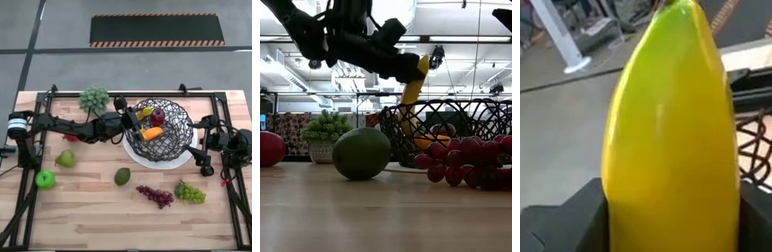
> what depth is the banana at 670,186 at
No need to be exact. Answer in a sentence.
The estimated depth of the banana at 670,186 from the camera is 0.08 metres.
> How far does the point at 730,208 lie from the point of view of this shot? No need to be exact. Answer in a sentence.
The range from the camera to the point at 730,208 is 0.09 metres.
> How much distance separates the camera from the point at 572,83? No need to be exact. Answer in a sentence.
Looking through the camera, the point at 572,83 is about 3.66 metres away.
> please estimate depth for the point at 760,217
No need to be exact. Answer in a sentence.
The depth at the point at 760,217 is 0.08 metres.
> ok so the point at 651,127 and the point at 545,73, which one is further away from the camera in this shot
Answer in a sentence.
Between the point at 545,73 and the point at 651,127, the one that lies farther from the camera is the point at 545,73.
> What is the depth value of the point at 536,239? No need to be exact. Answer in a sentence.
The point at 536,239 sits 0.07 metres from the camera.
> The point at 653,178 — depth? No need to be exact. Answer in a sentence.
Judging by eye, the point at 653,178 is 0.08 metres from the camera.
